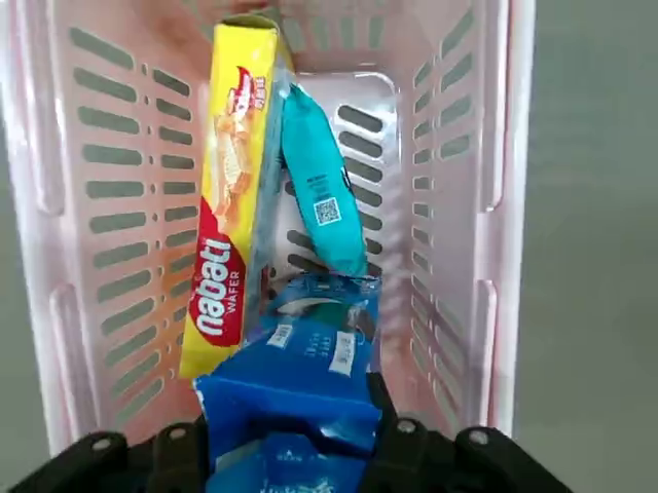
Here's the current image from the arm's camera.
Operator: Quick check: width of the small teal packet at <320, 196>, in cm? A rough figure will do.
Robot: 4 cm
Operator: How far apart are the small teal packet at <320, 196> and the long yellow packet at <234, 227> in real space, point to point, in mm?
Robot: 65 mm
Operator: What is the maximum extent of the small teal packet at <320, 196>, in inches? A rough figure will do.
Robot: 5 in
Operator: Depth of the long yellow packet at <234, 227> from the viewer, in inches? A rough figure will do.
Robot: 8 in
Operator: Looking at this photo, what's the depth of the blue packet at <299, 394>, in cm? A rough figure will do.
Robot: 12 cm
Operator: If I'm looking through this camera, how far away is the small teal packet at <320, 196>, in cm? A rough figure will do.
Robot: 25 cm
